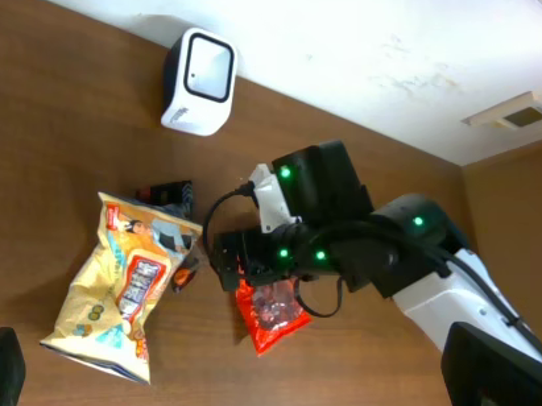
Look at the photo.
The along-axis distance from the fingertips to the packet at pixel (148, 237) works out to 0.33 m.
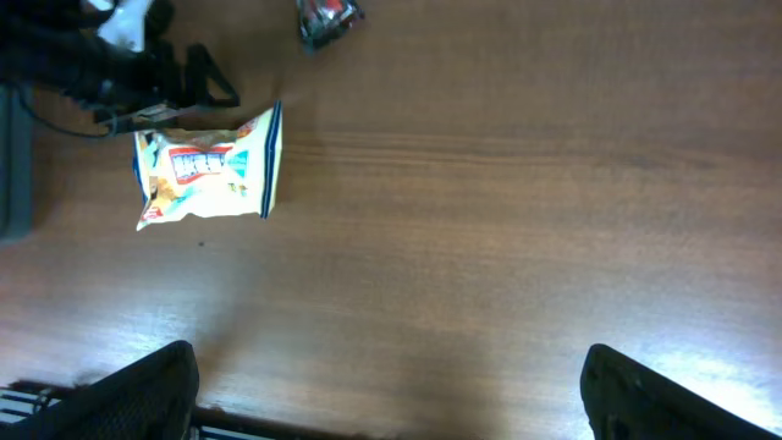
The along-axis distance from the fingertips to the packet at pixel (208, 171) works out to 0.36 m.
